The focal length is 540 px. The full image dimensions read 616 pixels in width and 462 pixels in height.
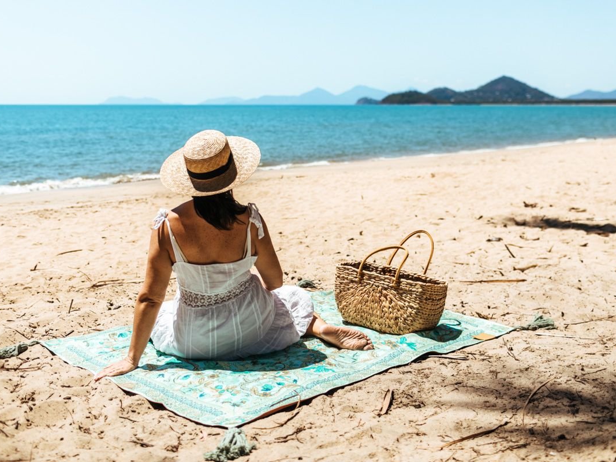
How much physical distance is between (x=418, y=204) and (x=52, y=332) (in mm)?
5821

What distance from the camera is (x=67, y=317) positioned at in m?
4.38

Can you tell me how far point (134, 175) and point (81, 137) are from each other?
1908 cm

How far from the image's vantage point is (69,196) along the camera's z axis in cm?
1146

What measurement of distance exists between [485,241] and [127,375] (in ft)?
14.6

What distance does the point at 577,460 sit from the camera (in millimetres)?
2175

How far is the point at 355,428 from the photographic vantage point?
264cm

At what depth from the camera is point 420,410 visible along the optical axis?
2788 millimetres

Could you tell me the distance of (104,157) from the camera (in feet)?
66.9

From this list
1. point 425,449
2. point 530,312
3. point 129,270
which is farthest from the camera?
point 129,270

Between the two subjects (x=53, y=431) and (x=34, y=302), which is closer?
(x=53, y=431)

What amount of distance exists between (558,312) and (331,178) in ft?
25.9

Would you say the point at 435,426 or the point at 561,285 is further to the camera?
the point at 561,285

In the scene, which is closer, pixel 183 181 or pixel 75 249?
pixel 183 181

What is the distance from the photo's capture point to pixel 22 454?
247 cm

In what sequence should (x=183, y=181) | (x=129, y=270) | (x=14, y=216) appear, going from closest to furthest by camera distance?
(x=183, y=181)
(x=129, y=270)
(x=14, y=216)

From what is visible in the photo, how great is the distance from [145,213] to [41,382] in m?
5.62

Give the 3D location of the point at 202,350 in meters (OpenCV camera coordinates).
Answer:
(-0.66, 0.75, 3.38)

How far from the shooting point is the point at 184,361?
3.43m

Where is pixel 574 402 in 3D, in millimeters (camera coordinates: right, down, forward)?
(1340, 863, 2694)

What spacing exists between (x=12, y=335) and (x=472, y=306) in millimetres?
3622

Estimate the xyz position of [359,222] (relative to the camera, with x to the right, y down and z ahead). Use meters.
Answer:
(0.73, -0.13, 7.55)

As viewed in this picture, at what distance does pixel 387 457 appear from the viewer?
2361 mm
